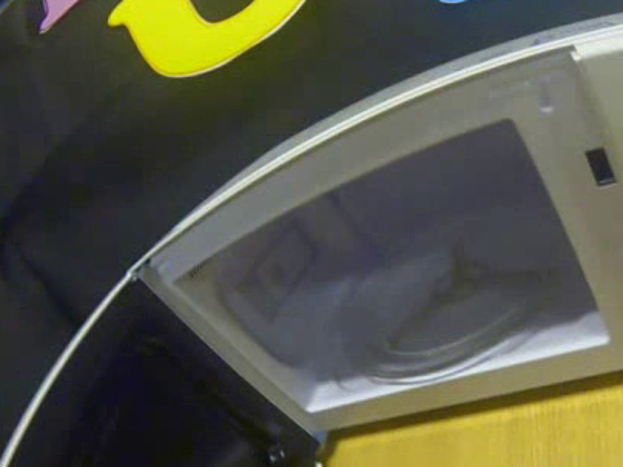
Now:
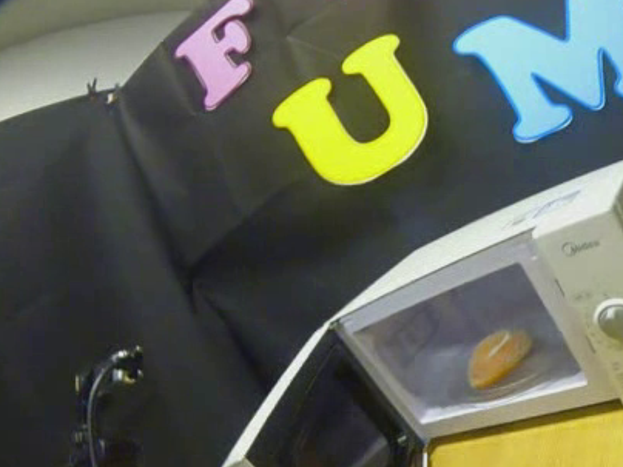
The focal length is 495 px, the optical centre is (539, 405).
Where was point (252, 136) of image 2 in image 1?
[79, 45]
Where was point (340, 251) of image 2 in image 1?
[176, 168]
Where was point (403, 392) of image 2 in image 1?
[267, 362]
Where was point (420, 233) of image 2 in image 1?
[285, 127]
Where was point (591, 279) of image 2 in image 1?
out of view
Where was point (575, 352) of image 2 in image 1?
[598, 286]
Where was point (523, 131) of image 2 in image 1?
out of view
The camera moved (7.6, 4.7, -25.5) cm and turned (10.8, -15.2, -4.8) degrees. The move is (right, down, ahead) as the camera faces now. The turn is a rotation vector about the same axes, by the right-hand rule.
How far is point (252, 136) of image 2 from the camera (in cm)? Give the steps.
Match in image 1: (79, 45)
Lens distortion: too large to triangulate
Depth ≈ 78.6 cm
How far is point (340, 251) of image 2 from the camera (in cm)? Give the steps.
Match in image 1: (176, 168)
Lens distortion: too large to triangulate
Depth ≈ 91.3 cm
